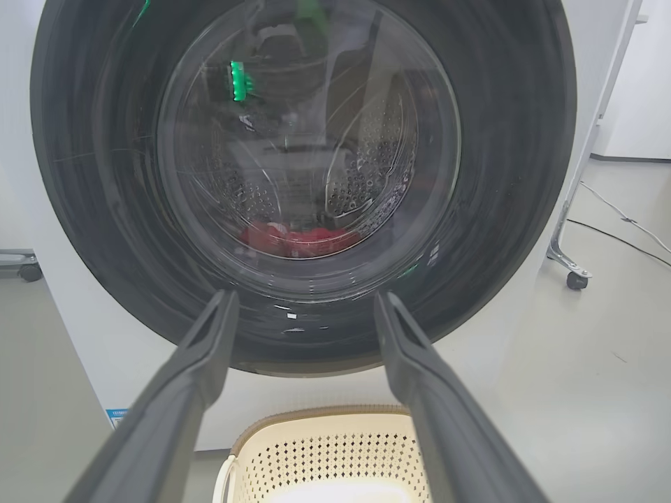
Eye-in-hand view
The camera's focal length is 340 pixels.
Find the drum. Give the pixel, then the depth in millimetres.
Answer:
column 368, row 175, 397 millimetres
